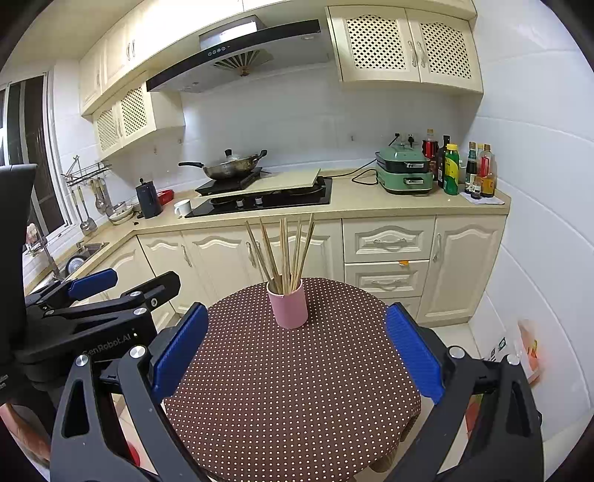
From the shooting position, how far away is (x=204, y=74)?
876 millimetres

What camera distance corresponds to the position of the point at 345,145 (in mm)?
1232

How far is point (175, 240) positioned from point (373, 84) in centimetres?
128.9

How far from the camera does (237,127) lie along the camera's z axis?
127.6 centimetres

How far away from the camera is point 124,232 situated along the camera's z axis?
1110 mm

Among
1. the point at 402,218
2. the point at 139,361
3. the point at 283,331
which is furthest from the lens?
the point at 402,218

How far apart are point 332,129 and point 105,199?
1710 millimetres

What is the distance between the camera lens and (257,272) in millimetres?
1095

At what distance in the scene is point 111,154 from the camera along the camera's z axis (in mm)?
1171

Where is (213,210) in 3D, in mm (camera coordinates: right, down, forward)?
(-416, -156, 1084)

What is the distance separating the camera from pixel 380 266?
95.3 cm

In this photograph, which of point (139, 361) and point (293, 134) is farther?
point (293, 134)

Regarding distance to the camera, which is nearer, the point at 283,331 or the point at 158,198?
the point at 283,331

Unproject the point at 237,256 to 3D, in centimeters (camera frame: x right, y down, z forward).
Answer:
(-28.2, 6.9, 106.6)

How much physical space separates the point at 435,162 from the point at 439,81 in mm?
438

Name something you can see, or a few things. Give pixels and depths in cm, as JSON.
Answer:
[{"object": "sauce bottles", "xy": [478, 171], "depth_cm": 77.6}]

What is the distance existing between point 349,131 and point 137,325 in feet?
4.430

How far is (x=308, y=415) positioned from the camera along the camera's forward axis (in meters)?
0.307
